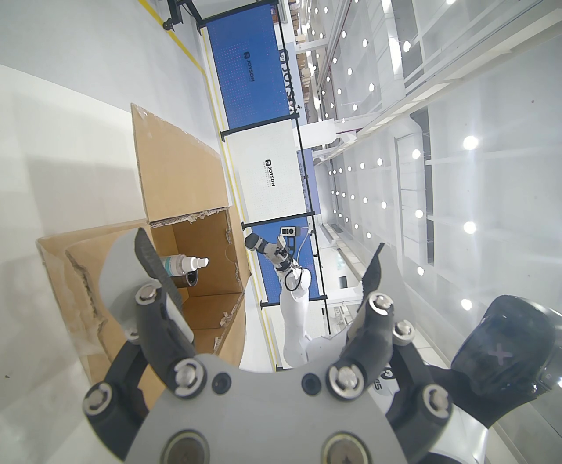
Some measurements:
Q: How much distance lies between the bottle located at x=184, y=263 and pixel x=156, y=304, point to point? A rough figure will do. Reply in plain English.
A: My estimate is 1 foot.
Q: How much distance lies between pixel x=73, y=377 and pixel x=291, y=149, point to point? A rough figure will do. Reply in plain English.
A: My estimate is 10 feet.
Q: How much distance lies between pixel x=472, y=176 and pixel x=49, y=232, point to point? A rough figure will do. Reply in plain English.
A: My estimate is 17 feet.
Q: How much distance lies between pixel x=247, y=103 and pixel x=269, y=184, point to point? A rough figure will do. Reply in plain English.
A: My estimate is 4 feet.
